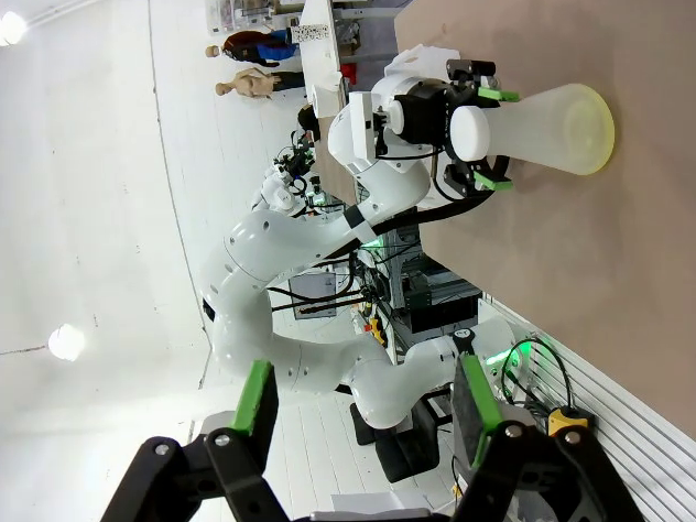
As for the surface at column 593, row 80 and the surface at column 247, row 149, the farther away is the surface at column 247, row 149.
Straight-line distance, the surface at column 247, row 149 to the surface at column 178, row 282: 1.64 meters.
Measured from the camera, the surface at column 109, row 250 is 3.83 meters away.
The z-distance from the camera to the surface at column 196, row 241 is 4.09 meters.
